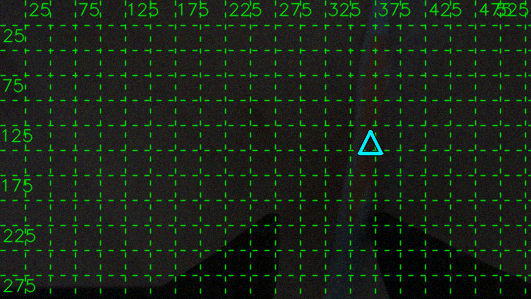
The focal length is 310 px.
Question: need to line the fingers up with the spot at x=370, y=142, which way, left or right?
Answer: right

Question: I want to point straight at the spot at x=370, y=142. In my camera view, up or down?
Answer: up

